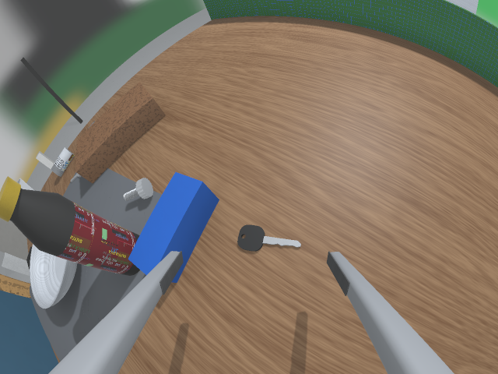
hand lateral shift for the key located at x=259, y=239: right 4 mm
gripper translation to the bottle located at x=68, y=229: left 139 mm; up 8 mm; back 2 mm
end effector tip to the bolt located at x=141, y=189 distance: 165 mm
